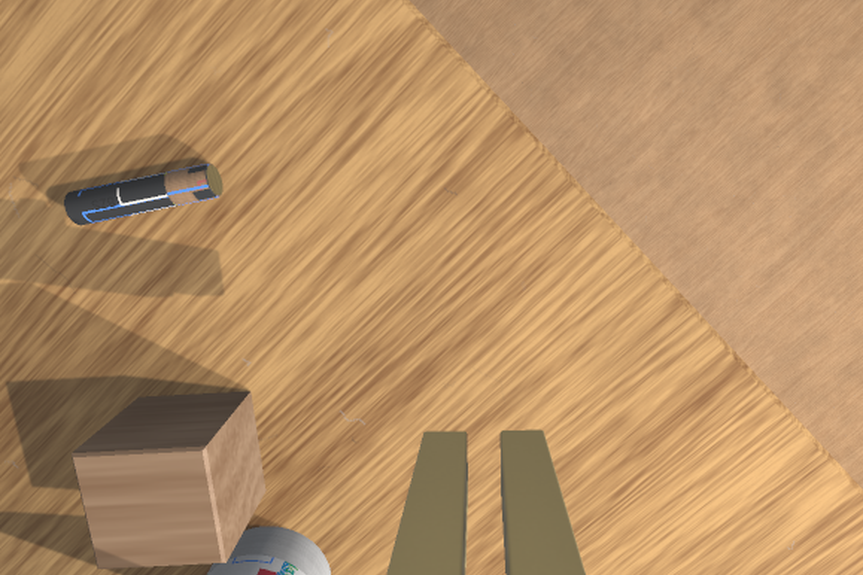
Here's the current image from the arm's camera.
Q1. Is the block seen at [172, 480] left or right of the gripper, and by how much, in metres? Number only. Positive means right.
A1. -0.087

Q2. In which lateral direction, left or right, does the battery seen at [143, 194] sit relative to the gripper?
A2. left

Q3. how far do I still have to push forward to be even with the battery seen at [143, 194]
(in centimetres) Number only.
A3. 7.5

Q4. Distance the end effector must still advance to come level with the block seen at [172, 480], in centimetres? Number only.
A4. 4.6

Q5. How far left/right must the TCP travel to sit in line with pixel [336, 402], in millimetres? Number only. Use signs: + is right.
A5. -49

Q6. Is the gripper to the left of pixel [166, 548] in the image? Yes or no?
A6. No

